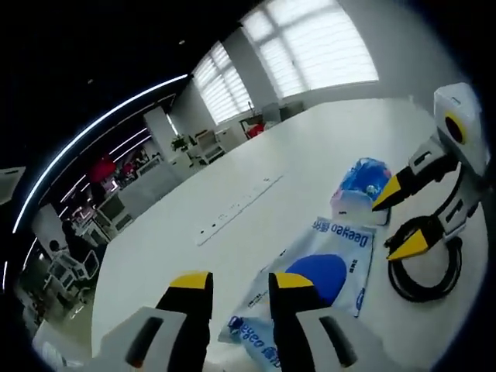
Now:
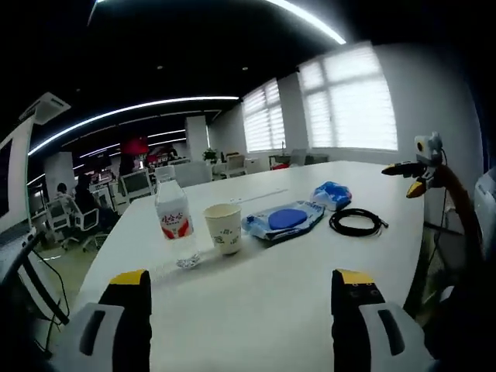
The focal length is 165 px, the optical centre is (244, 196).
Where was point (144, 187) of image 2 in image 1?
[122, 209]
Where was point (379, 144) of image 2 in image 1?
[356, 77]
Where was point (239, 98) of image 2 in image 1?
[188, 74]
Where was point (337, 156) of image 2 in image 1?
[314, 100]
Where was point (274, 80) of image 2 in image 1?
[218, 43]
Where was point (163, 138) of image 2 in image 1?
[128, 145]
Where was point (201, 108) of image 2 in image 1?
[154, 100]
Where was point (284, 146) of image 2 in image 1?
[251, 106]
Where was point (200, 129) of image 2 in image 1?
[161, 121]
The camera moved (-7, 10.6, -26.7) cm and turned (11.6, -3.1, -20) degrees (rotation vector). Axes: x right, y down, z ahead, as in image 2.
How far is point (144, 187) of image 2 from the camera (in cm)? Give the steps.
Same point in image 1: (122, 209)
Lens distortion: too large to triangulate
Depth by eye ≈ 219.8 cm
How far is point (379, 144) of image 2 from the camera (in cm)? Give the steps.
Same point in image 1: (356, 77)
Lens distortion: too large to triangulate
Depth by eye ≈ 165.1 cm
